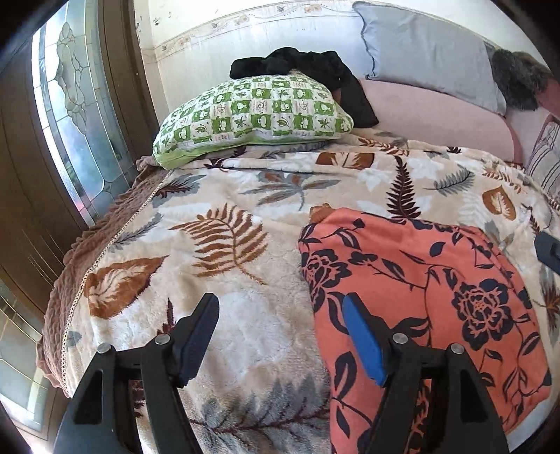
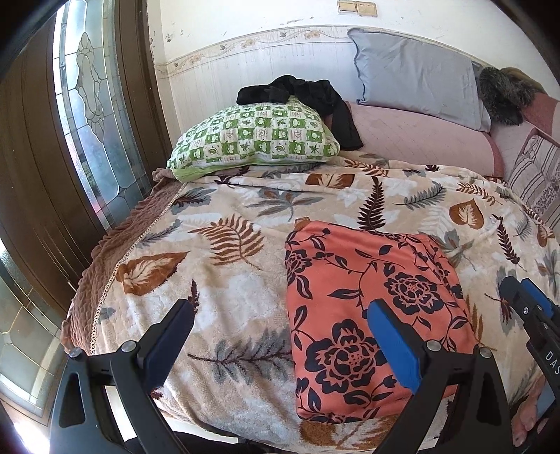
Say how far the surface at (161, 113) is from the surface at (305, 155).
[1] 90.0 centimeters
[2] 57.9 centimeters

1

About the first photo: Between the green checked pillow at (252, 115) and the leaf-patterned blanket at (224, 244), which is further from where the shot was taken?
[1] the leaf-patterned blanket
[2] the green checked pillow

2

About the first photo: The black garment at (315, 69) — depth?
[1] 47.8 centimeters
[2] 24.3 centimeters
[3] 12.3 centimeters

1

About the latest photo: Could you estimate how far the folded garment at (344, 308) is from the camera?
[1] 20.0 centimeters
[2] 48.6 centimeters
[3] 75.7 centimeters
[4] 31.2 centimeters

1

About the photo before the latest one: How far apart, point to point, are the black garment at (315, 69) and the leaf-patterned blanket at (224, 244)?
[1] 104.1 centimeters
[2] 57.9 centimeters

2

